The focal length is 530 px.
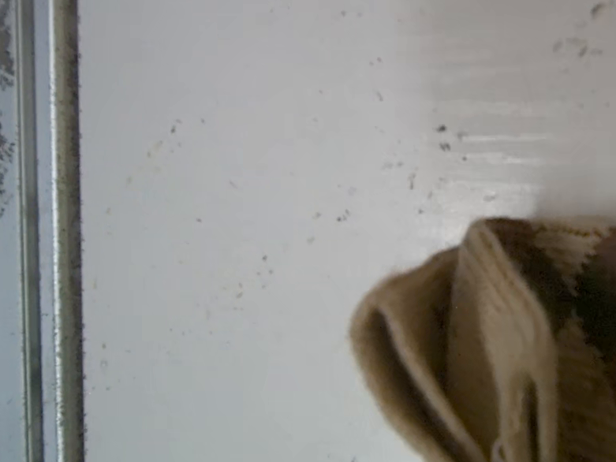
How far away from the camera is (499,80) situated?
0.095 metres

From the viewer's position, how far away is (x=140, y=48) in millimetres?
167

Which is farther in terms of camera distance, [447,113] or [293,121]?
[293,121]

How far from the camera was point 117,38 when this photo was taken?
0.174 meters

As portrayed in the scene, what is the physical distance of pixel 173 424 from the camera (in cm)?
15.9

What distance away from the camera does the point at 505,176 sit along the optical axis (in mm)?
94

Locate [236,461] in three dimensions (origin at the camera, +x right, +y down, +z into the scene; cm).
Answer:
(-1.6, 5.4, 14.3)

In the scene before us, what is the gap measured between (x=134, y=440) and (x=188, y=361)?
3.3 centimetres

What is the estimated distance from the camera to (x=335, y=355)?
12.1 centimetres

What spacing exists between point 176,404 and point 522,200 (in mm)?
109

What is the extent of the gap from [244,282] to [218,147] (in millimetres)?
32

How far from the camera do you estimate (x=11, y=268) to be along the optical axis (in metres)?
0.207

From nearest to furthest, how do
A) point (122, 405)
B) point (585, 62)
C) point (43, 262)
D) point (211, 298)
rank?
point (585, 62) < point (211, 298) < point (122, 405) < point (43, 262)

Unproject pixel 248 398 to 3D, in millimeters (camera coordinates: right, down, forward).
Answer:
(-13, 39, 140)

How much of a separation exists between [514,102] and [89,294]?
13.9cm

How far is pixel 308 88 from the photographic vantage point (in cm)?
12.7

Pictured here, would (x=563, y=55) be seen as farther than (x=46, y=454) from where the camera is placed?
No

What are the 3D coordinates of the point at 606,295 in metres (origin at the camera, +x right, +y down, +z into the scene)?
(0.043, 0.009, 0.068)

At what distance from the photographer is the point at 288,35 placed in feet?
0.431

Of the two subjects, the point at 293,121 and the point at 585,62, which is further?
the point at 293,121

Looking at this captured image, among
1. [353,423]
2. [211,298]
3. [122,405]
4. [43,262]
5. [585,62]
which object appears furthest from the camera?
[43,262]

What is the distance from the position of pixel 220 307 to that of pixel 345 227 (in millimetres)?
44

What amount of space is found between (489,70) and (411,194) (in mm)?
27
